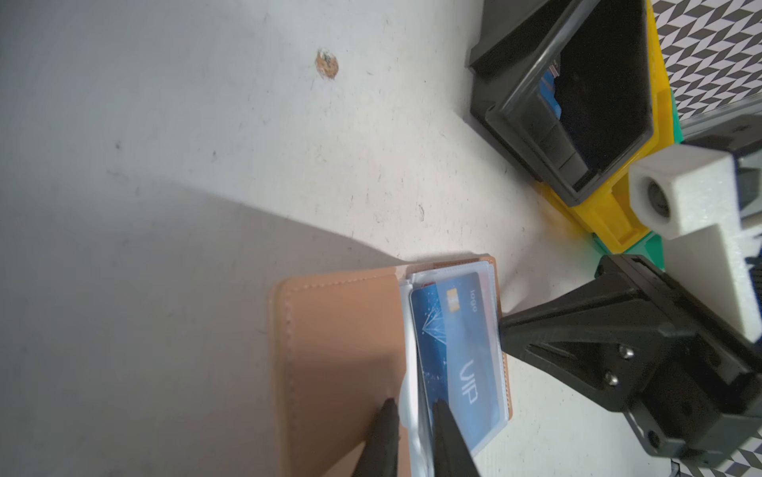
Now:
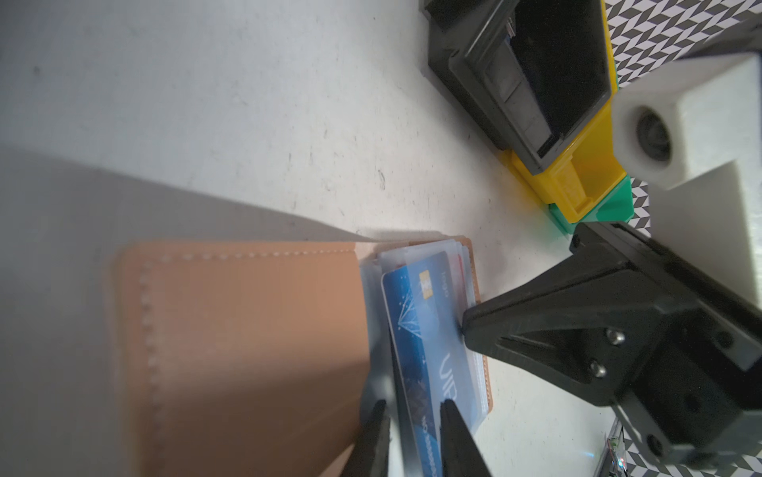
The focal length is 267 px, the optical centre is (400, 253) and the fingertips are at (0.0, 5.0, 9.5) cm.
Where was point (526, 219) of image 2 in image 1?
[565, 246]
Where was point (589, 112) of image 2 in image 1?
[628, 150]
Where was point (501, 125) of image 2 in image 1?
[535, 164]
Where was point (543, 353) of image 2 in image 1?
[565, 362]
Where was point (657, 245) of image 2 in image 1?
[670, 279]
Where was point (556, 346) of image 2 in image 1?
[577, 356]
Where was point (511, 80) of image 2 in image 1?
[545, 125]
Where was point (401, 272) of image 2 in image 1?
[428, 289]
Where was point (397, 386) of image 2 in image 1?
[419, 382]
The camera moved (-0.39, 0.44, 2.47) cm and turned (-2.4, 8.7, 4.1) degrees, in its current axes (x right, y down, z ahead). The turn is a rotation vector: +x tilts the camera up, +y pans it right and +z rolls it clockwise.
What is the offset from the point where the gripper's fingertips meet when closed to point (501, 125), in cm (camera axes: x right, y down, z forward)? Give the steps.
Same point in image 1: (535, 164)
Lens distortion: small, but non-square pixels can throw off triangulation
Depth by eye ≈ 16.4 cm
Right of the camera ≈ 6.2 cm
Down from the camera ≈ -7.4 cm
From the fingertips = (right, down, depth) - fingertips = (6.2, -7.4, 16.4) - (0.0, 5.0, 9.5) = (6.2, -12.4, 6.9) cm
Between the fingers? no
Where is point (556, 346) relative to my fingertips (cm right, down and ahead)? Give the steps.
Same point in image 1: (577, 356)
Lens distortion: small
Without the rotation = (577, 356) rotated by (2.4, -8.7, -4.1) degrees = (527, 325)
Disparity in x = 527 - 556 = -29 px
Pixels from centre = 527 - 400 = 127 px
Depth = (focal length × move right - pixels from centre × move ahead) / disparity = (267 × (-0.39) - 127 × 2.47) / (-29) = (-104.13 - 313.69) / (-29) = -417.82 / (-29) = 14.4 cm
Right of the camera ≈ 8.4 cm
Down from the camera ≈ 4.7 cm
From the fingertips = (right, down, depth) - fingertips = (8.4, 4.7, 14.4) - (0.0, 5.0, 9.5) = (8.4, -0.3, 4.9) cm
Between the fingers? no
